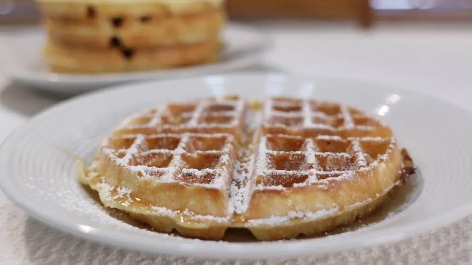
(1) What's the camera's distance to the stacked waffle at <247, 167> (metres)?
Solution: Close to 0.402 m.
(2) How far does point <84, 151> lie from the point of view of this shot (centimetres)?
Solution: Depth: 42.9 cm.
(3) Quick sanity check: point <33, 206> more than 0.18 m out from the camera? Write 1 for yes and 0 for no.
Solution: 1
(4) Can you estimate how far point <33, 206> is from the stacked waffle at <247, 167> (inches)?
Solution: Estimated: 5.0 in.
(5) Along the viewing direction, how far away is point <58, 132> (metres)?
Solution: Close to 0.432 m.
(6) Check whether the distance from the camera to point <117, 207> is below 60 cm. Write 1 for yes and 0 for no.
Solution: 1
